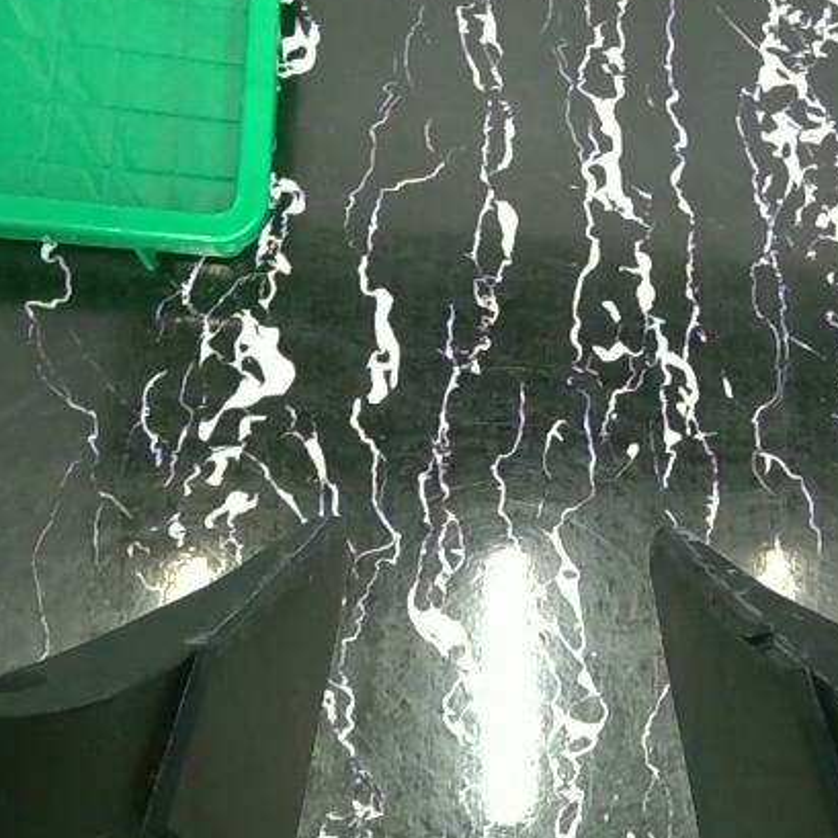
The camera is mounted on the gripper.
Query: Fingertips to the tray @ (58, 89), what's the distance?
Result: 321 mm
